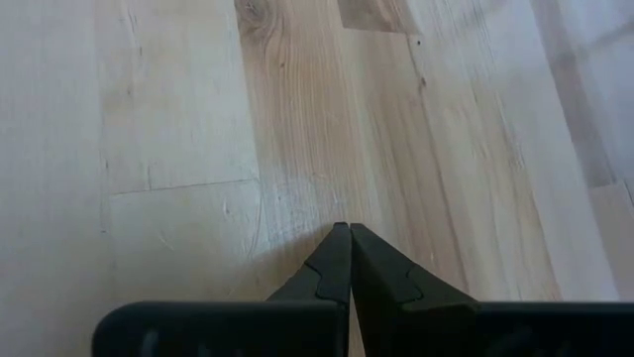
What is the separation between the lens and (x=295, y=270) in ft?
0.341

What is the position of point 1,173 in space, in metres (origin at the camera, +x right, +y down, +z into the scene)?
(-0.081, -0.002, 0.081)

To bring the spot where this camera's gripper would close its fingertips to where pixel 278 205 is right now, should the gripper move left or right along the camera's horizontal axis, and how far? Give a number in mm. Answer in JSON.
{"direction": "left", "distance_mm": 23}

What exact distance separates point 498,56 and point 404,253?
0.119 meters

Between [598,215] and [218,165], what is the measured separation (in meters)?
0.195

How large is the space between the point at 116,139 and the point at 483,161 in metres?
0.144

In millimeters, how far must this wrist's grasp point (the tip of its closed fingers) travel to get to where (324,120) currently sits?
42

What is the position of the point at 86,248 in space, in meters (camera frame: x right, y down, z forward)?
(-0.061, 0.018, 0.084)

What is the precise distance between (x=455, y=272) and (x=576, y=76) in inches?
5.97

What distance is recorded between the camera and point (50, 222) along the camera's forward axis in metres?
0.083

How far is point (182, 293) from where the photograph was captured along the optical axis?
0.091m

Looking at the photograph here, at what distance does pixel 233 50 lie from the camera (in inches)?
4.38

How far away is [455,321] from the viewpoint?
0.129 ft

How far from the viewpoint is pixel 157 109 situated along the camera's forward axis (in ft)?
0.321

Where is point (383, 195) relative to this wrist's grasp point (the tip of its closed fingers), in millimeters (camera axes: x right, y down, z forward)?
(14, -12, 13)

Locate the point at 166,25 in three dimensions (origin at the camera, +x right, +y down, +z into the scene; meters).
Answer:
(-0.050, -0.051, 0.104)

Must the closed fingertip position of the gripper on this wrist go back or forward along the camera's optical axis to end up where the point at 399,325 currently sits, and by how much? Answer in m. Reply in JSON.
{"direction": "back", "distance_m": 0.051}

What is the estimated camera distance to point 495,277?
0.135 meters

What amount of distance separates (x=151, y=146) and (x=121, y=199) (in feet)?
0.057

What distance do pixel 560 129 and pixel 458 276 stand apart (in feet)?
0.359

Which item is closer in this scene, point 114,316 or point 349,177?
point 114,316

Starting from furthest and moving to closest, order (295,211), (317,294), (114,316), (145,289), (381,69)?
(381,69) > (295,211) > (145,289) > (317,294) > (114,316)

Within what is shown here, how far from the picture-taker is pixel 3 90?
0.085m

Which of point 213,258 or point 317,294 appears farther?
point 213,258

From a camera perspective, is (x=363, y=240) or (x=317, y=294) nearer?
(x=317, y=294)

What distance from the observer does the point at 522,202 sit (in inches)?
5.89

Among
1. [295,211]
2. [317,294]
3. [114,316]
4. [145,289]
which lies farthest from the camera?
[295,211]
